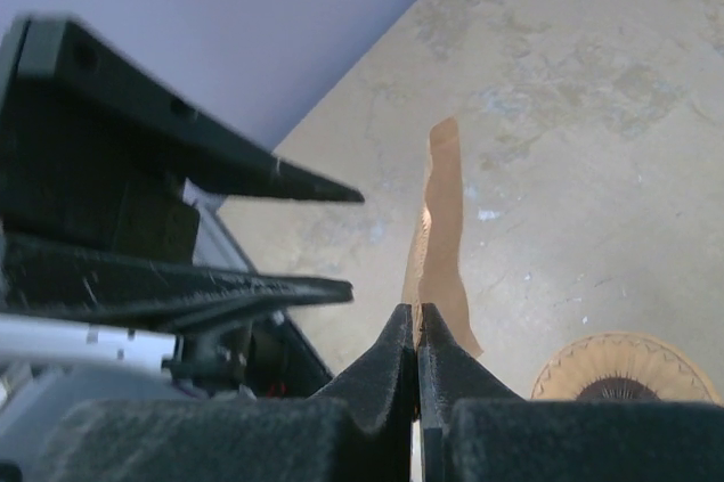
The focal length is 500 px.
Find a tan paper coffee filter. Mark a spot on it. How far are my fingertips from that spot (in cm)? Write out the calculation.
Where the fingertips would meet: at (415, 311), depth ≈ 15.0 cm
Tan paper coffee filter: at (615, 366), depth ≈ 32.0 cm
Forward = object depth - fingertip depth = 32.0 - 15.0 = 17.0 cm
Right of the fingertips ≈ 12.7 cm
Down from the fingertips ≈ 5.3 cm
Distance = √(forward² + right² + down²) = √(17.0² + 12.7² + 5.3²) = 21.9 cm
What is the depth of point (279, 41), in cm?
65.5
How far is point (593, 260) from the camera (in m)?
0.491
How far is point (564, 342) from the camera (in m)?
0.475
